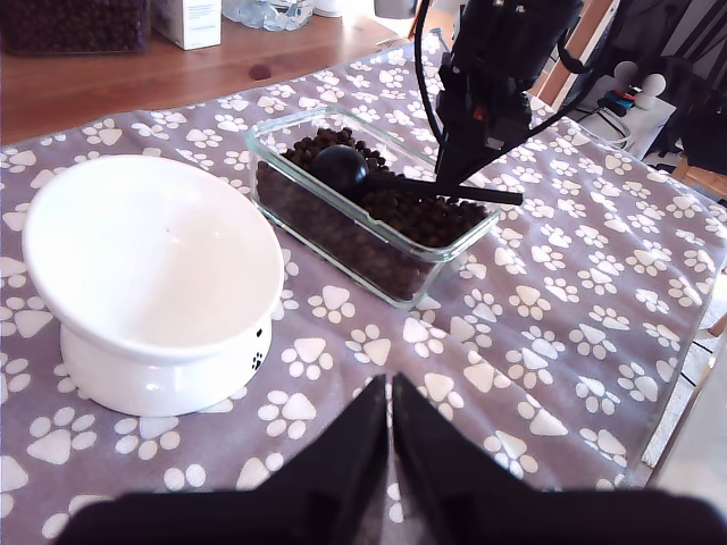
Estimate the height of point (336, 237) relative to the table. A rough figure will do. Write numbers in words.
Three centimetres.
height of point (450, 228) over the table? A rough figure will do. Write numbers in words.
Five centimetres.
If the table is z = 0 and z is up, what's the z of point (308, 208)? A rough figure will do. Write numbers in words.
Four centimetres.
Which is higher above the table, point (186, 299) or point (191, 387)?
Point (186, 299).
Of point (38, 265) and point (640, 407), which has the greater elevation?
Point (38, 265).
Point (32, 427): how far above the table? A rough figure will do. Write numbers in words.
Zero centimetres.
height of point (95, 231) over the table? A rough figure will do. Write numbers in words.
Seven centimetres.
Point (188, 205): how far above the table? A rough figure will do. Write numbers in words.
Six centimetres.
